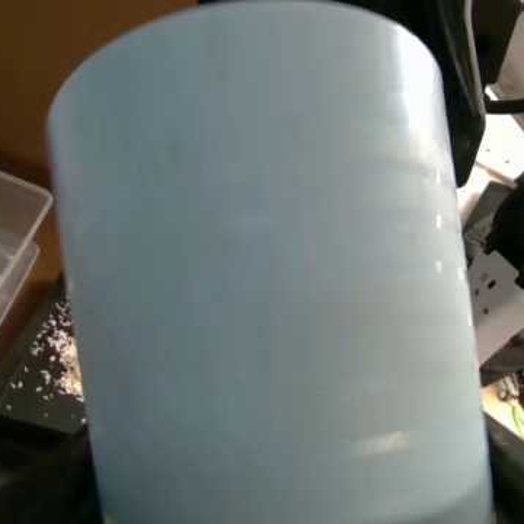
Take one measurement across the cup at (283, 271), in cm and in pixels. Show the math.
True size ≈ 5.9 cm
Endpoints: (70, 299), (461, 249)
Size in the image = √((461 − 70)² + (299 − 249)²) = 394 px
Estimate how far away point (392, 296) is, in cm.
6.2
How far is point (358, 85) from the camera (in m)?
0.06
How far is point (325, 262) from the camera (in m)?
0.06
